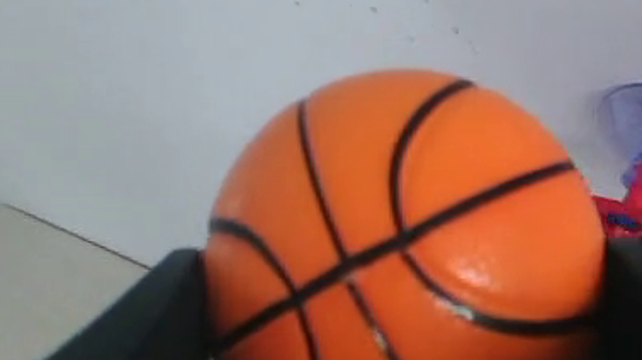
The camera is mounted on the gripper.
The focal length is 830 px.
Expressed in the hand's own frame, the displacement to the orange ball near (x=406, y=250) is 0.0 inches to the left, 0.8 inches up and 0.6 inches back.
